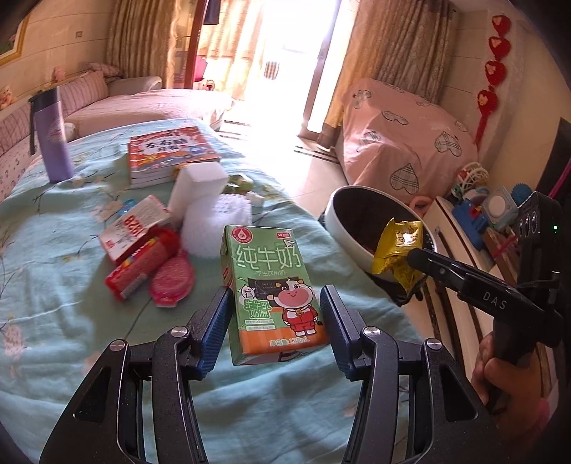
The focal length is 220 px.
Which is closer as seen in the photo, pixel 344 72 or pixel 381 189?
pixel 381 189

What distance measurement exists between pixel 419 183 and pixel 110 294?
1.442 meters

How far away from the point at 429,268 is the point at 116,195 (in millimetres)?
405

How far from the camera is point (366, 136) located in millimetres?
1214

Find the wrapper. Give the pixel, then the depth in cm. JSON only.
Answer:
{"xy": [396, 246], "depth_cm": 18.7}

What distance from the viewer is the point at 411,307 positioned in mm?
820

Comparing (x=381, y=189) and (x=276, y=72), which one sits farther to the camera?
(x=276, y=72)

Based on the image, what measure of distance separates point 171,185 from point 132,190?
6.6 cm

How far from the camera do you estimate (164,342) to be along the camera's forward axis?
0.069 metres

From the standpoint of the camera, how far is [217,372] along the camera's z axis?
0.152m

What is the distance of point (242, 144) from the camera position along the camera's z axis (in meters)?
1.757

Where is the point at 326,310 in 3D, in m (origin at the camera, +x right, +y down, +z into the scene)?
(0.026, 0.038, 0.104)

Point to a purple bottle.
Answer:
(51, 143)

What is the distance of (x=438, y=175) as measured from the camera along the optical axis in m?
1.025

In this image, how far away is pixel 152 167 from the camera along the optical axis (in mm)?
299

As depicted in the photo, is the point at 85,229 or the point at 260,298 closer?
the point at 260,298

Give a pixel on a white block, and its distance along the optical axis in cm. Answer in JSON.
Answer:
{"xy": [198, 185], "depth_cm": 20.4}

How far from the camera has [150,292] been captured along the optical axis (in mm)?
184

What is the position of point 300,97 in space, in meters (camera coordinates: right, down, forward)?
(0.376, -1.982, 2.742)

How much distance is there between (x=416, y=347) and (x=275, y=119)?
2897 mm

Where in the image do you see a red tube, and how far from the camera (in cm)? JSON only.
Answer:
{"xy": [142, 263], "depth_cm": 18.2}

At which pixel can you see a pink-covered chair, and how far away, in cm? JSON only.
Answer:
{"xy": [403, 143], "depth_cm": 110.4}

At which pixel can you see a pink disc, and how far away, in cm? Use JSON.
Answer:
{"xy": [173, 282], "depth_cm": 19.2}
